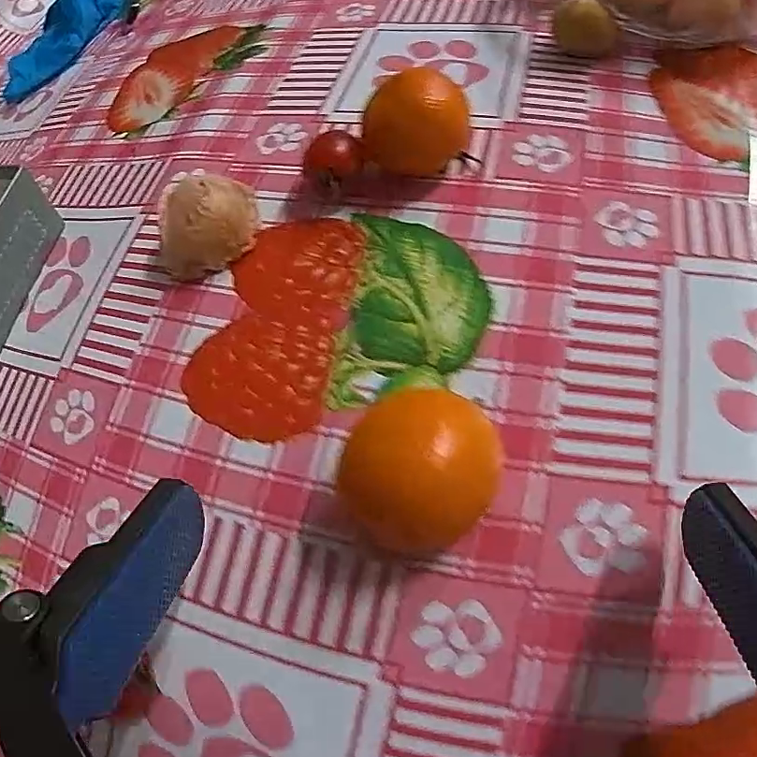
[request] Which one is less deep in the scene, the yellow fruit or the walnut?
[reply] walnut
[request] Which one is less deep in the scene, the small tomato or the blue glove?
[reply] small tomato
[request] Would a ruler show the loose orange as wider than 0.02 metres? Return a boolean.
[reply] true
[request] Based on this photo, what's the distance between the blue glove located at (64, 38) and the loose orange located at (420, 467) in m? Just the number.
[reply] 0.360
